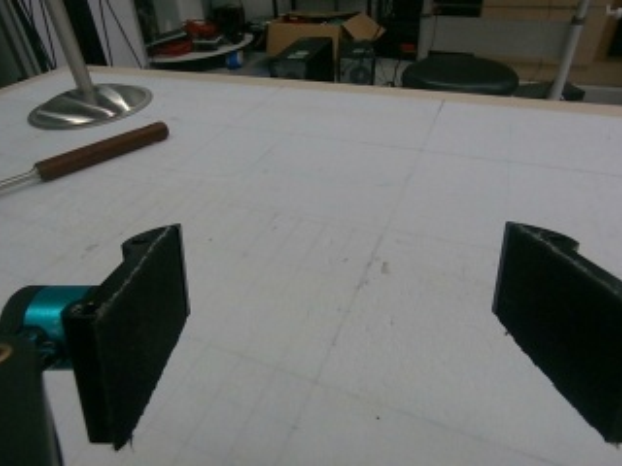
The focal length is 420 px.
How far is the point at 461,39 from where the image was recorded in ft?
6.108

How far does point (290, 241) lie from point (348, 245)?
0.126ft

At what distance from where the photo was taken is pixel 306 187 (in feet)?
1.101

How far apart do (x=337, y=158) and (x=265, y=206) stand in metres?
0.092

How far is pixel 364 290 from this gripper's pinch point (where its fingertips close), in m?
0.133

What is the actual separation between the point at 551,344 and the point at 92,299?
0.285 feet

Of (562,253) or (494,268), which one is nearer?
(562,253)

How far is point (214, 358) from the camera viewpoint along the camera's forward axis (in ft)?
0.681

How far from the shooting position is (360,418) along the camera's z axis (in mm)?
180

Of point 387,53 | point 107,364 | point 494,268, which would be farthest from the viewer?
point 387,53

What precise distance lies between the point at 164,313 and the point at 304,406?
11.8cm

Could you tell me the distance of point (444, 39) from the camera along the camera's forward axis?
6.228 feet

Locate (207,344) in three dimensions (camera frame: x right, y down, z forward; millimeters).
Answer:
(-53, 57, 214)

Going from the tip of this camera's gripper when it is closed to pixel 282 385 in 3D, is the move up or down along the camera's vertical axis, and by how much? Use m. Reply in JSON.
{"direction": "down", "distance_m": 0.064}

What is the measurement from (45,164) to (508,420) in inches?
15.34

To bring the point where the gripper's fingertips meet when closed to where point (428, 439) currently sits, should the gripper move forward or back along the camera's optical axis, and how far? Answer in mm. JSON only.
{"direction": "forward", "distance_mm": 59}

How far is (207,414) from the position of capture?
184mm

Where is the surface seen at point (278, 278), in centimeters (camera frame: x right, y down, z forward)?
(-1.9, 2.7, 25.2)

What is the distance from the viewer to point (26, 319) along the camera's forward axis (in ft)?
0.232

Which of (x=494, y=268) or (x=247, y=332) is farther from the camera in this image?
(x=494, y=268)

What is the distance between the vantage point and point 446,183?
0.332 metres

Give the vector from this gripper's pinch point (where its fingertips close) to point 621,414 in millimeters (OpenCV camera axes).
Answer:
(45, 23, -43)

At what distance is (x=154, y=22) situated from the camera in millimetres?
3130

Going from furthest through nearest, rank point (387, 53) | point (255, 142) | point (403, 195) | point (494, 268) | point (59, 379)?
point (387, 53)
point (255, 142)
point (403, 195)
point (494, 268)
point (59, 379)

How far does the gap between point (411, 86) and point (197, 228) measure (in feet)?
3.531

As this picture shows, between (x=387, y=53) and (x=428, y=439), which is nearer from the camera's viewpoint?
(x=428, y=439)

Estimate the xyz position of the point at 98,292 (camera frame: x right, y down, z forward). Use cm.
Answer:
(-3.6, 1.0, 7.0)
